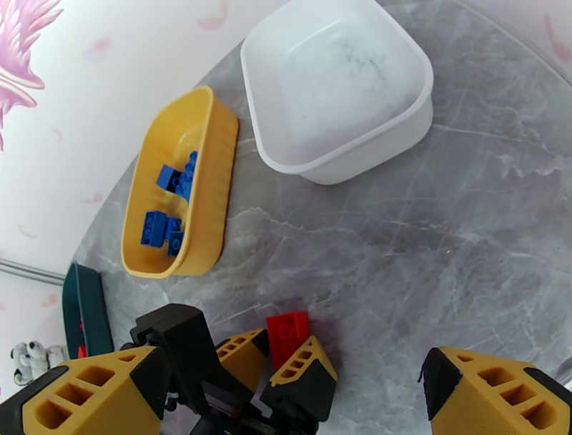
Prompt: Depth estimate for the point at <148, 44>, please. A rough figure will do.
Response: Somewhere near 15 inches.

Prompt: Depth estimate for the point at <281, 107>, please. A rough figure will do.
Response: Somewhere near 13 inches.

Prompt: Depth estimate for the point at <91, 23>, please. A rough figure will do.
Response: Somewhere near 12 inches.

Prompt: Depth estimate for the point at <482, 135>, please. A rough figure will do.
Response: Somewhere near 8 inches.

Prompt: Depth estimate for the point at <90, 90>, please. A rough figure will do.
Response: Somewhere near 16 inches.

